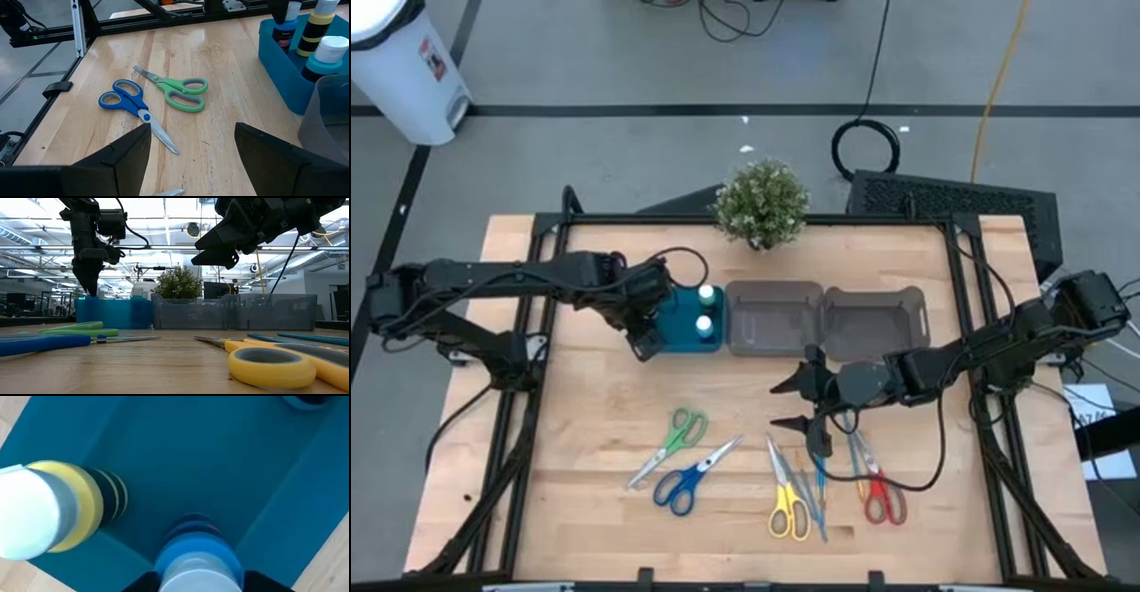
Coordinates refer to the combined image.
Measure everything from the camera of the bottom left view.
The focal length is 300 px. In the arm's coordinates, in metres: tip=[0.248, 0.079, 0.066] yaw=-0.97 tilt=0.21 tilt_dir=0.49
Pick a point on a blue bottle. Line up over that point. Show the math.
Blue bottle: at (195, 589)
Spot straight below the gripper: (198, 580)
Gap right in the picture ≈ -0.004 m
Gap up in the picture ≈ 0.005 m (measured parallel to the ground, though from here the point appears below the landing spot)
Picture right, in the arm's axes = (cos(yaw), sin(yaw)) = (cos(-0.97), sin(-0.97)) = (0.565, -0.825)
Picture up, in the arm's axes = (-sin(yaw), cos(yaw)) = (0.825, 0.565)
Move = gap right × picture right + gap up × picture up = -0.004 × (0.565, -0.825) + 0.005 × (0.825, 0.565) = (0.002, 0.006) m
New position = tip + move = (0.248, 0.079) + (0.002, 0.006) = (0.250, 0.085) m
Length of the move = √(0.002² + 0.006²) = 0.006 m
Already lined up (within 0.02 m)? 0.006 < 0.02, so yes
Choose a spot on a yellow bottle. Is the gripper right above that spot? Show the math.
Yellow bottle: at (49, 507)
Spot straight below the gripper: (198, 580)
Gap right in the picture ≈ -0.044 m
Gap up in the picture ≈ 0.029 m
Picture right, in the arm's axes = (cos(yaw), sin(yaw)) = (cos(-0.97), sin(-0.97)) = (0.565, -0.825)
Picture up, in the arm's axes = (-sin(yaw), cos(yaw)) = (0.825, 0.565)
Move = gap right × picture right + gap up × picture up = -0.044 × (0.565, -0.825) + 0.029 × (0.825, 0.565) = (-0.001, 0.053) m
New position = tip + move = (0.248, 0.079) + (-0.001, 0.053) = (0.247, 0.132) m
Length of the move = √((-0.001)² + 0.053²) = 0.053 m
Lined up (within 0.02 m)? 0.053 ≥ 0.02, so no
